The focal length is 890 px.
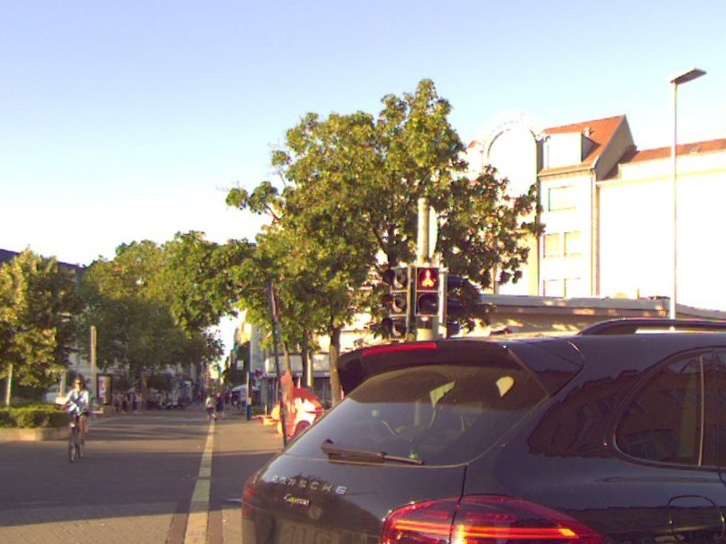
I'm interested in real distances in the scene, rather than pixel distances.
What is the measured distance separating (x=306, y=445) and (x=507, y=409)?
588 mm

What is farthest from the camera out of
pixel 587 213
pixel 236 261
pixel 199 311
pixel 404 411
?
pixel 587 213

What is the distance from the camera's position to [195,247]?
27.5 m

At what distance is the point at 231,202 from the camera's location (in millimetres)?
27751

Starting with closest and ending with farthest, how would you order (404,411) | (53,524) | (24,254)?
(404,411), (53,524), (24,254)

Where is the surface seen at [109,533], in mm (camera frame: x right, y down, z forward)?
(-2839, 2840, 9896)

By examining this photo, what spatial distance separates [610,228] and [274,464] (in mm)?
65077

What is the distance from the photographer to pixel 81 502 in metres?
12.2

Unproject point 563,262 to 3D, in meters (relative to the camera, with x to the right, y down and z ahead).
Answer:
(14.92, -0.60, 65.72)

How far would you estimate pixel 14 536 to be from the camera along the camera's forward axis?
9651mm

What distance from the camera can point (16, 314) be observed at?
101 ft

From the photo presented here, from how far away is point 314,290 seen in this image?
27.9 metres

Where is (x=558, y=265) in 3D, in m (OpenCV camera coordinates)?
(14.55, -0.40, 65.87)

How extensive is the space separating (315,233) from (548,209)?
51.3 m

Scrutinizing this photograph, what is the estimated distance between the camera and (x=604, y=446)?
8.93ft

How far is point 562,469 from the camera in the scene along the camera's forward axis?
248 cm

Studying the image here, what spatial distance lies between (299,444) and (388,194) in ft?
52.0

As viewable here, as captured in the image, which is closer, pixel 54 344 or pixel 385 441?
pixel 385 441

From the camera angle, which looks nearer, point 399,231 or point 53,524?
point 53,524

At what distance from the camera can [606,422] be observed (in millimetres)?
2640

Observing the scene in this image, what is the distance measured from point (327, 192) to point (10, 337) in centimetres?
1878

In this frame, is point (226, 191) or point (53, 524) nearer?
point (53, 524)

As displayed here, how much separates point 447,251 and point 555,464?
18689 millimetres
